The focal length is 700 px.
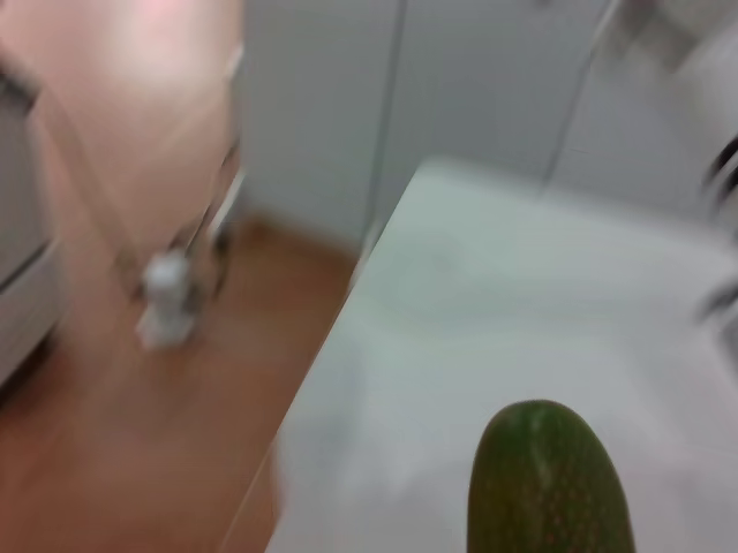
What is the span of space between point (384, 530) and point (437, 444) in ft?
0.258

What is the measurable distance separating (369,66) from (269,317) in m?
0.606

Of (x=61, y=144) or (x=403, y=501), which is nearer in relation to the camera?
(x=403, y=501)

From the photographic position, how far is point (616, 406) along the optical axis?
533mm

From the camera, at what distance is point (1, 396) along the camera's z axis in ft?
4.268

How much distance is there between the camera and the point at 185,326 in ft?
5.044

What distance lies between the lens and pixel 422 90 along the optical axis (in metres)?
1.359

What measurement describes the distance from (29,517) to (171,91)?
5.537 feet

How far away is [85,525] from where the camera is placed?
1124 mm

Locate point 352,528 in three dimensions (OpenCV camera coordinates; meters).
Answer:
(-0.014, 0.145, 0.410)

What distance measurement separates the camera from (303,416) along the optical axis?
0.469m

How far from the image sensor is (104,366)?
140.9 centimetres

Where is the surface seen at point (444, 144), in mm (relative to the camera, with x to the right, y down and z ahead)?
(135, -268, 1385)

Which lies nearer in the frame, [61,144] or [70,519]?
[70,519]

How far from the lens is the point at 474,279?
2.077 feet

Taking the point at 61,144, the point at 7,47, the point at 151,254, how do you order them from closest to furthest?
the point at 151,254
the point at 61,144
the point at 7,47

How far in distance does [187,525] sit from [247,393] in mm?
322

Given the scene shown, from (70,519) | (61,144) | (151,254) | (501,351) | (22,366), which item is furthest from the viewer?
(61,144)

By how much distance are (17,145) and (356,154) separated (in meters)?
0.649

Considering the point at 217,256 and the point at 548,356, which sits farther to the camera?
the point at 217,256

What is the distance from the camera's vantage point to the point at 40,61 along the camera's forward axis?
2430mm

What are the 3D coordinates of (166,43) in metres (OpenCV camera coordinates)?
(-0.828, -0.933, 2.777)

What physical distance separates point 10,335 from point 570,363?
115.2 centimetres
